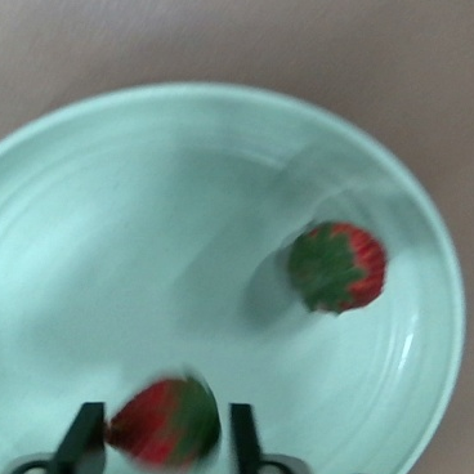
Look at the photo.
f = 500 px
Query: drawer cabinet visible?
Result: nope
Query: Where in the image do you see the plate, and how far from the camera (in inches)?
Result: x=40, y=290, 7.0 inches
